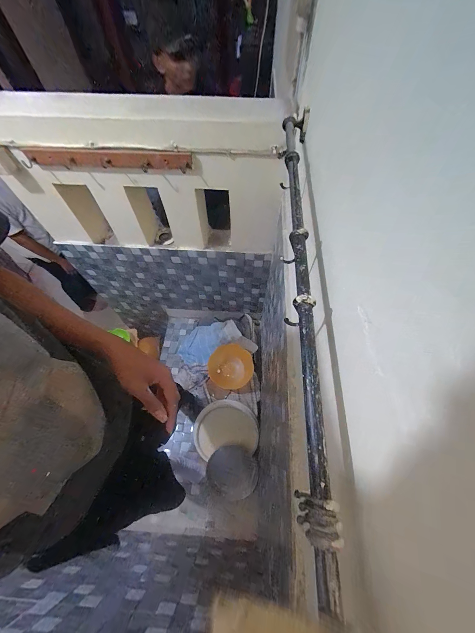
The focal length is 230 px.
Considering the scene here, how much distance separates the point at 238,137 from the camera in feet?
1.998

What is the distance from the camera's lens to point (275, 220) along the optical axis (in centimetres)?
80.6

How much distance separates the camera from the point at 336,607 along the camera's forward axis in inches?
5.96

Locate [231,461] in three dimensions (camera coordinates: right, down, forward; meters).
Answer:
(-0.027, 0.671, 1.074)

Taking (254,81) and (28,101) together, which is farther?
(254,81)

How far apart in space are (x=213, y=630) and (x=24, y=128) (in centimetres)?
107.8

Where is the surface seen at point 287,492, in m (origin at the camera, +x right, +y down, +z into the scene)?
(0.208, 0.737, 0.970)

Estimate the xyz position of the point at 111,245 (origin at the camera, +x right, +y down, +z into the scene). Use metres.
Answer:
(-0.532, -0.301, 0.978)

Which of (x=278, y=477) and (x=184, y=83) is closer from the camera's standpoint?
(x=184, y=83)

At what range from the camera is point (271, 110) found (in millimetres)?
654

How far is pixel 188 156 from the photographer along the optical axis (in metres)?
0.666

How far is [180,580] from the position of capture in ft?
2.010

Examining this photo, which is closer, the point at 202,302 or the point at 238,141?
the point at 238,141

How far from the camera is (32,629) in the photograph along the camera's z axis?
424 millimetres

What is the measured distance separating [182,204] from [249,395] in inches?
34.58

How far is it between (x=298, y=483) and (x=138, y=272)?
1065 millimetres

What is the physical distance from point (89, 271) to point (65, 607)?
111.5 cm

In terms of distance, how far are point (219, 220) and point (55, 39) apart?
0.650 meters

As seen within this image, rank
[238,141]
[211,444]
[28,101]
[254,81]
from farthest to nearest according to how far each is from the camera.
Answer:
[254,81], [211,444], [28,101], [238,141]

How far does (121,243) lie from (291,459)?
97.7 centimetres

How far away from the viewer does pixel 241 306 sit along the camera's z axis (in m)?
1.302

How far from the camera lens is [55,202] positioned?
0.825m

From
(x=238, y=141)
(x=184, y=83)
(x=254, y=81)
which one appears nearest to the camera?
(x=238, y=141)
